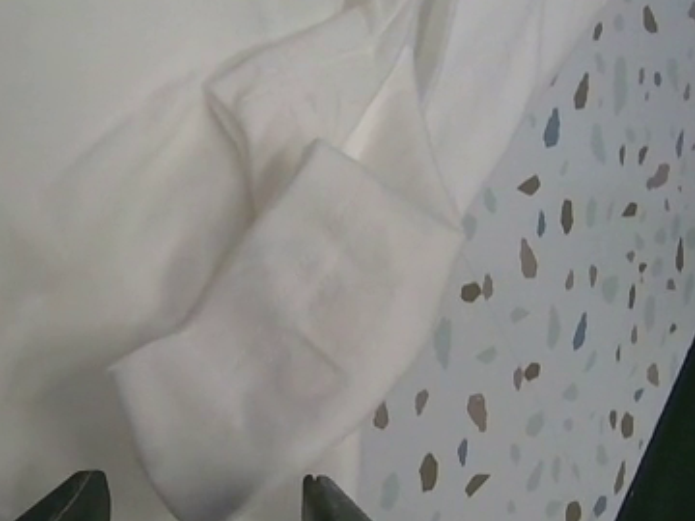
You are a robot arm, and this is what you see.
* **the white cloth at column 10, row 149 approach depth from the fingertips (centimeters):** 5.2
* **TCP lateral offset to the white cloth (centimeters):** left by 3.8
